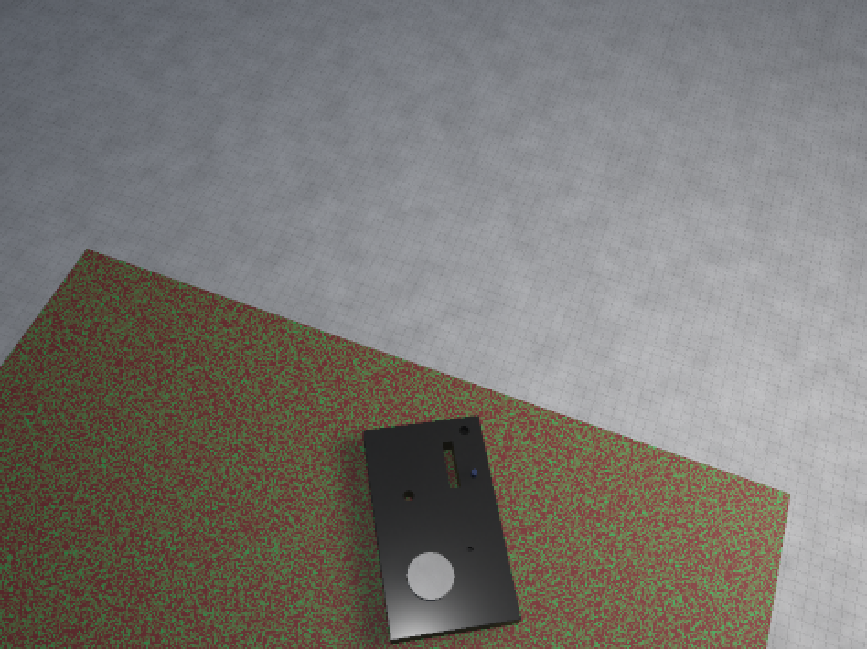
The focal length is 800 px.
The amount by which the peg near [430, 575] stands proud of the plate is 0.008 metres.
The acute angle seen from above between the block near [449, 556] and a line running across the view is 81 degrees.
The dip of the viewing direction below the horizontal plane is 59 degrees.
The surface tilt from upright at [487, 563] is 90 degrees.
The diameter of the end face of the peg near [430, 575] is 0.043 metres.
